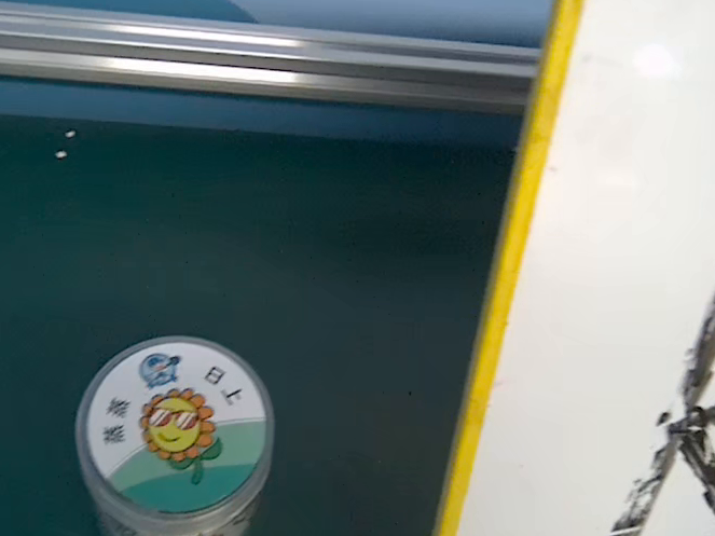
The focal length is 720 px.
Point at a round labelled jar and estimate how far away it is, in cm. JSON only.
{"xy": [175, 413], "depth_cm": 30.3}
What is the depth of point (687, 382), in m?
0.22
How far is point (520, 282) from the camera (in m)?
0.20
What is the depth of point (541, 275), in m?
0.20
